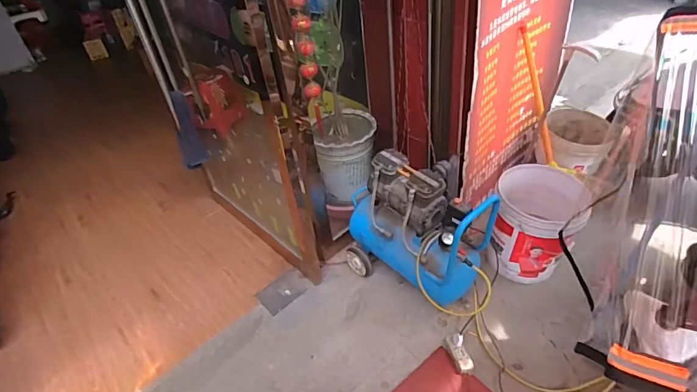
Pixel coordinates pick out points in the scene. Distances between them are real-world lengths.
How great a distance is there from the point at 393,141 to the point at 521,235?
60.3 centimetres

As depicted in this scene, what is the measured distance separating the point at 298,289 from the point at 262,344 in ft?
0.846

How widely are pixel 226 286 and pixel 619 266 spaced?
4.905 feet

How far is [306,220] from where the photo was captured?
4.846 ft

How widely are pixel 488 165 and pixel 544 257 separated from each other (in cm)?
43.6

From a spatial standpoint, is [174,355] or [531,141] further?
[531,141]

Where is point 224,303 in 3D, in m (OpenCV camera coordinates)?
(-0.499, 0.435, 1.664)

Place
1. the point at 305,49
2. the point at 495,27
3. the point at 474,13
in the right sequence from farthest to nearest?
the point at 305,49, the point at 495,27, the point at 474,13

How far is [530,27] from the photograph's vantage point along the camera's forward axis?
56.39 inches

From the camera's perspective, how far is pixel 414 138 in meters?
1.669

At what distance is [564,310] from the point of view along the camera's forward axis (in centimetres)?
149.8

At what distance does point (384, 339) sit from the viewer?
1448 millimetres

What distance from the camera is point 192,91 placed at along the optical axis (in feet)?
5.394

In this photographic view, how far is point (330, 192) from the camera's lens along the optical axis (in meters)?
1.771

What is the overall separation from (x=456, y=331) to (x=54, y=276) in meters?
1.641

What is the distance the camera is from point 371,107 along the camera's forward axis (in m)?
1.709

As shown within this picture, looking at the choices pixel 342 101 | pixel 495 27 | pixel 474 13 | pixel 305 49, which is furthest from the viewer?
pixel 342 101

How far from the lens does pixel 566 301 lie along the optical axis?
4.947 ft

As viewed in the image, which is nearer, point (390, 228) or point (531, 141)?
point (390, 228)

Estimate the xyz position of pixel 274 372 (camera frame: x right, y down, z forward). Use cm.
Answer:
(-25.4, 60.6, 141.3)

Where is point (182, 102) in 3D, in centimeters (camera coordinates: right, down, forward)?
(-67.1, -37.5, 166.2)

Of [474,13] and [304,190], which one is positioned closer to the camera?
[474,13]

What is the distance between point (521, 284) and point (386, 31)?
1051 millimetres
